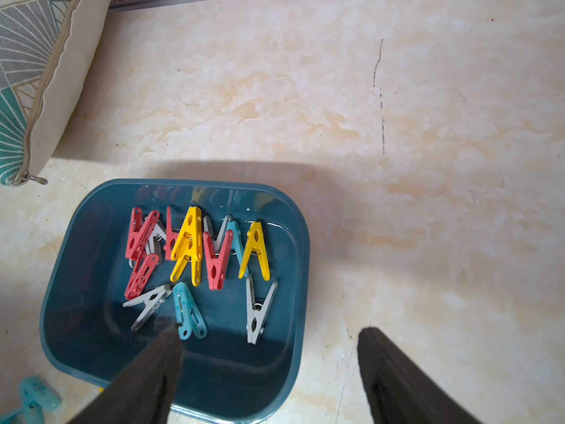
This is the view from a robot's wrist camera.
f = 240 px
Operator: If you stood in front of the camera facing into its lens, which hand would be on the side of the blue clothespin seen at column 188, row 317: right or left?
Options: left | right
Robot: right
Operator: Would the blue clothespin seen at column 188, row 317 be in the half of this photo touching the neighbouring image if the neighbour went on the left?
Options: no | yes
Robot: yes
